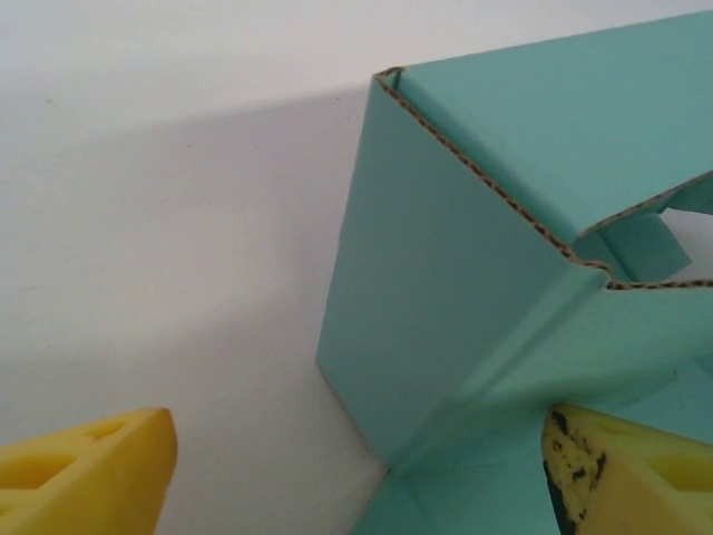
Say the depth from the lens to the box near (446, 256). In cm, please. 6.8 centimeters.
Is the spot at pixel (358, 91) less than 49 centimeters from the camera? Yes.
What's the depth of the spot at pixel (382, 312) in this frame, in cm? 9.0 centimeters.
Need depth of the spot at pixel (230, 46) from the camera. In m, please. 0.192 meters.
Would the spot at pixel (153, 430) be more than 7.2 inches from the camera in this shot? No.
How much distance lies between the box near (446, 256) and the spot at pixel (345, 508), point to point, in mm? 96 millimeters.
